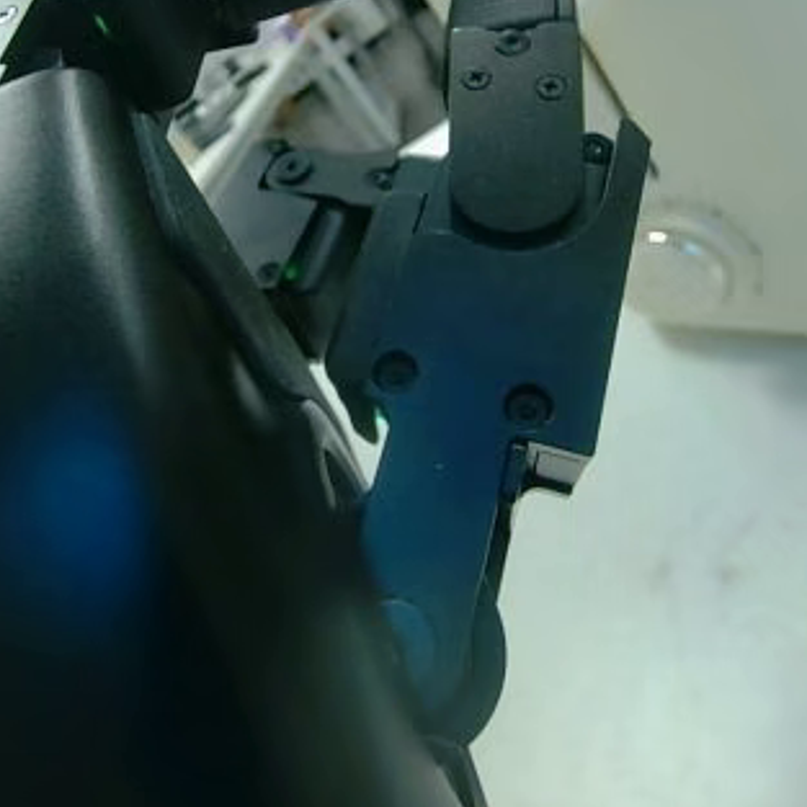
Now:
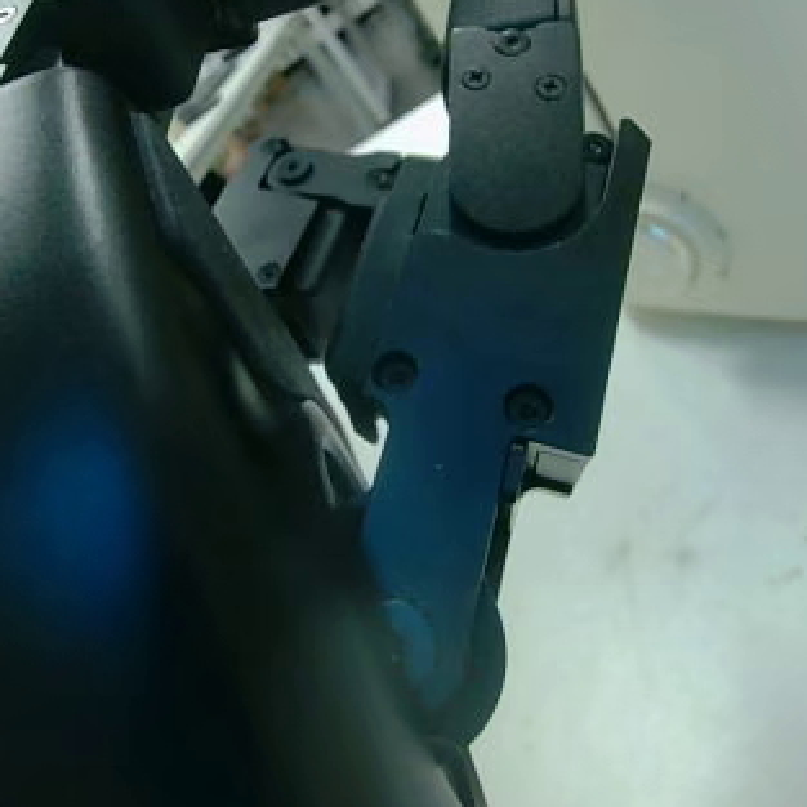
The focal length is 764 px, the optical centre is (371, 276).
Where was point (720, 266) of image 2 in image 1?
[754, 282]
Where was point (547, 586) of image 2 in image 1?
[586, 606]
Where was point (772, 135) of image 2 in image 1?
[805, 151]
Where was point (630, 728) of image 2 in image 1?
[678, 748]
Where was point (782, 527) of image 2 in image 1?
out of view
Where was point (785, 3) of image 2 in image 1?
out of view
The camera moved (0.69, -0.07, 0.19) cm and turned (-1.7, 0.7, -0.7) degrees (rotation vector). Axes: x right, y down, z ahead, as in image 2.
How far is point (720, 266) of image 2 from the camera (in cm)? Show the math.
Match in image 1: (754, 282)
Lens distortion: small
Corrected for the turn = (754, 282) rotated by (1.7, -0.7, 0.7) degrees = (742, 264)
Shift in x = 742 − 720 = 22 px
Pixels from centre = 742 − 371 = 371 px
Depth = (focal length × move right − pixels from centre × move ahead) ÷ shift = (764 × 0.69 − 371 × 0.19) ÷ 22 = (527.16 − 70.49) ÷ 22 = 456.67 ÷ 22 = 20.8 cm
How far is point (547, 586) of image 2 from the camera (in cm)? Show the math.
Match in image 1: (586, 606)
Lens distortion: small
Corrected for the turn = (586, 606) rotated by (1.7, -0.7, 0.7) degrees = (570, 581)
Shift in x = 570 − 547 = 23 px
Pixels from centre = 570 − 371 = 199 px
Depth = (focal length × move right − pixels from centre × move ahead) ÷ shift = (764 × 0.69 − 199 × 0.19) ÷ 23 = (527.16 − 37.81) ÷ 23 = 489.35 ÷ 23 = 21.3 cm
